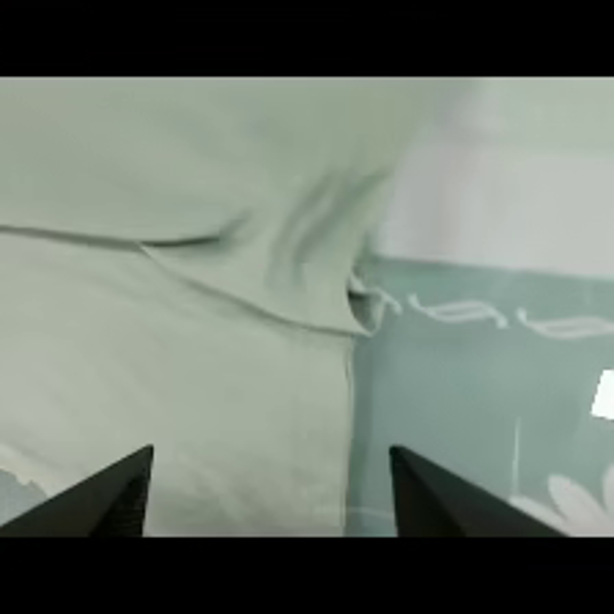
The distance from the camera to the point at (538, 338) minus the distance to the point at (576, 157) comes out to 0.04 m.
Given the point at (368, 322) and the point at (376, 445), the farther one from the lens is the point at (376, 445).
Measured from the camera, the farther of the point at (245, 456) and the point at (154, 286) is the point at (245, 456).
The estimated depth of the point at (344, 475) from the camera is 0.31 m.
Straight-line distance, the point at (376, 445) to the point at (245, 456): 0.07 m.
